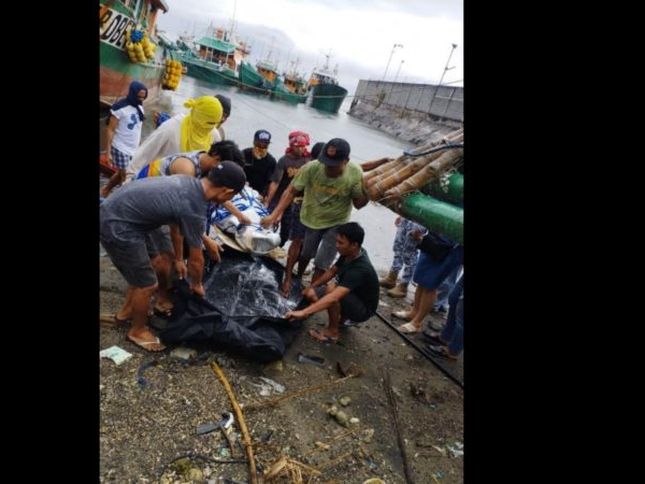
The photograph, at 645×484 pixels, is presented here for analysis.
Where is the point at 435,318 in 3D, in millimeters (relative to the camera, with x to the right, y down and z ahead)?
(1442, 985, 5146)

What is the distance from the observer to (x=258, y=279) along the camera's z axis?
406 cm

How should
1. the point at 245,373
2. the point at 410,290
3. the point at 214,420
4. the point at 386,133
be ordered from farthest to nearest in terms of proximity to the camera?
the point at 386,133 > the point at 410,290 > the point at 245,373 > the point at 214,420

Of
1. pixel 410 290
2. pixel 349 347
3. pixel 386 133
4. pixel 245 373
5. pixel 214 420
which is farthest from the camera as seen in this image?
pixel 386 133

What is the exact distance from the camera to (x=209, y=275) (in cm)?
387

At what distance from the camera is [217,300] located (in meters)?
3.59

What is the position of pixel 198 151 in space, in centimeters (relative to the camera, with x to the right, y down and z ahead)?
(-120, -88, 366)

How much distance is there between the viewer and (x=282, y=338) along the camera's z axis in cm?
343

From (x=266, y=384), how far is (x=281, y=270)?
162 cm

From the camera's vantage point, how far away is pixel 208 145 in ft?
13.2

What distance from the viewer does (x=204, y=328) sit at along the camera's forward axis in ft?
10.1

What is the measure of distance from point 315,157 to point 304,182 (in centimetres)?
114

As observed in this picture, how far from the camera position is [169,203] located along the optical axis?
105 inches

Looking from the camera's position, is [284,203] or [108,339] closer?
[108,339]

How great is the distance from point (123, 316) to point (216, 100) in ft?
7.50

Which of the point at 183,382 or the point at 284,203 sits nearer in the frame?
the point at 183,382

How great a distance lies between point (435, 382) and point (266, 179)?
314cm

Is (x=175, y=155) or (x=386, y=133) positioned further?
(x=386, y=133)

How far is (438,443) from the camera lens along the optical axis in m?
3.07

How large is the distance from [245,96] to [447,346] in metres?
36.2

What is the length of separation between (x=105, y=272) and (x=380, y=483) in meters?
3.17

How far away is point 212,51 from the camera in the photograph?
131 ft

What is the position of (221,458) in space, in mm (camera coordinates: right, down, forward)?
(-618, 1335, 2337)
